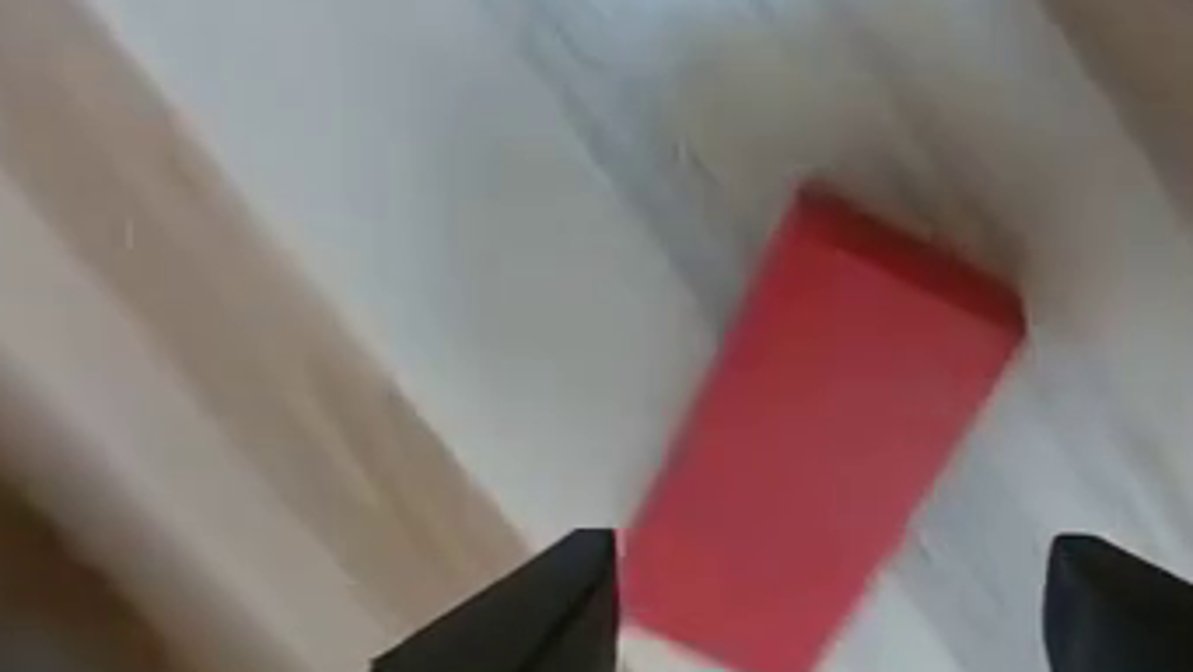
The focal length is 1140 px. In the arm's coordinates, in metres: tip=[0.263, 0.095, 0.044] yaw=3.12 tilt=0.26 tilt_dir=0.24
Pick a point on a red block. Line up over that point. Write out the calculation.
Red block: pixel (827, 439)
Where the gripper would land: (876, 464)
Error right in the image ≈ -0.006 m
Error up in the image ≈ 0.003 m
Image right, in the arm's axes = (cos(yaw), sin(yaw)) = (cos(3.12), sin(3.12)) = (-1.000, 0.022)
Image up, in the arm's axes = (-sin(yaw), cos(yaw)) = (-0.022, -1.000)
Move = error right × image right + error up × image up = -0.006 × (-1.000, 0.022) + 0.003 × (-0.022, -1.000) = (0.006, -0.003) m
Target = tip + move = (0.263, 0.095) + (0.006, -0.003) = (0.269, 0.092) m
Distance to move = √(0.006² + (-0.003)²) = 0.007 m
Lined up already (within 0.02 m)? 0.007 < 0.02, so yes
